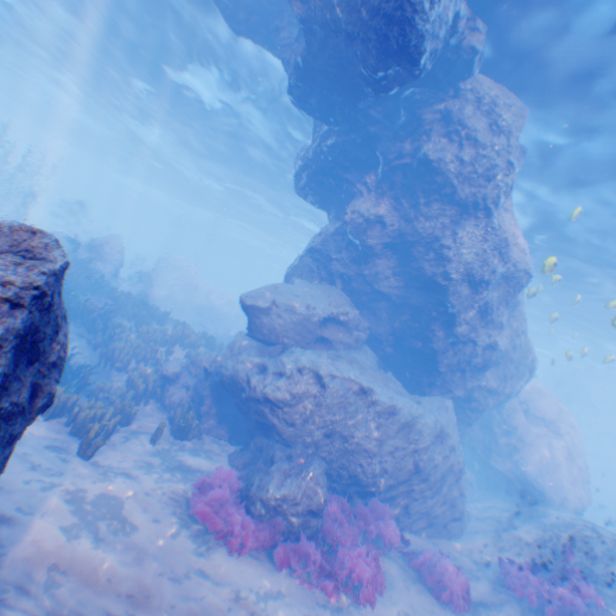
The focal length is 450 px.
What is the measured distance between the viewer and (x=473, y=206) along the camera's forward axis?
12.2 meters

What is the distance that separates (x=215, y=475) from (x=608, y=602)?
32.8 ft

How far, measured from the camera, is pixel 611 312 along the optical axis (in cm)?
2677

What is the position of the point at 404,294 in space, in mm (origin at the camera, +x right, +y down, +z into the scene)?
(3049, -477, 13737)

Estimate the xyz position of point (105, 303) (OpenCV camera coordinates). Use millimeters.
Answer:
(-6964, -293, 16124)

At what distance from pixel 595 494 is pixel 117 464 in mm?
45529

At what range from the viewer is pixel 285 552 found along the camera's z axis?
9147 mm

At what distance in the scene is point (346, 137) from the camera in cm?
1318

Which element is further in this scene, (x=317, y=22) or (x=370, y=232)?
(x=370, y=232)

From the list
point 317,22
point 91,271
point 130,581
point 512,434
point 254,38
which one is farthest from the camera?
point 91,271

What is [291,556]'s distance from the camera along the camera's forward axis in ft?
30.0

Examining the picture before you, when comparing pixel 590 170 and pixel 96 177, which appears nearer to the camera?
pixel 590 170

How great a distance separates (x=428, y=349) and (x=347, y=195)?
5750mm

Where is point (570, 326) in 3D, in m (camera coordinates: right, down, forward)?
(20.53, 1.35, 33.76)

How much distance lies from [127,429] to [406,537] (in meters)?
7.76

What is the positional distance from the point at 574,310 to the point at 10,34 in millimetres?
39642

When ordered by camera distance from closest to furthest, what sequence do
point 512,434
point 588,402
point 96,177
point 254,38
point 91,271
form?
point 254,38
point 512,434
point 91,271
point 588,402
point 96,177

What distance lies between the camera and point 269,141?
24364 mm

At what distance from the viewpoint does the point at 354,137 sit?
43.0 feet

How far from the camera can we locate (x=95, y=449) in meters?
9.40

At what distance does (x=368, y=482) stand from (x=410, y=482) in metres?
1.43

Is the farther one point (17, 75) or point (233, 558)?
point (17, 75)

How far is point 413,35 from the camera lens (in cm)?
761
